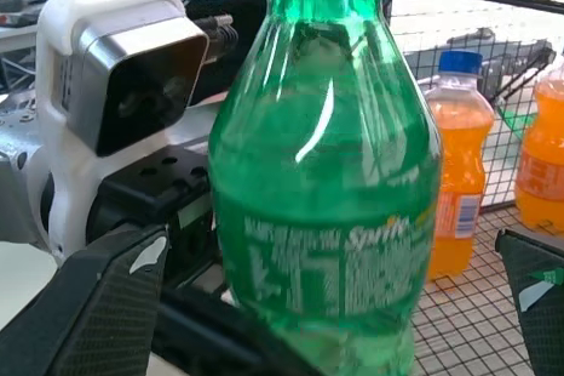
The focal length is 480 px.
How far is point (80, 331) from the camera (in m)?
0.062
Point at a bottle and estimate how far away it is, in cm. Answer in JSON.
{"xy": [350, 265], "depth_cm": 12.2}
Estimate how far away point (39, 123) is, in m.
0.152
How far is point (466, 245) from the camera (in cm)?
34.1
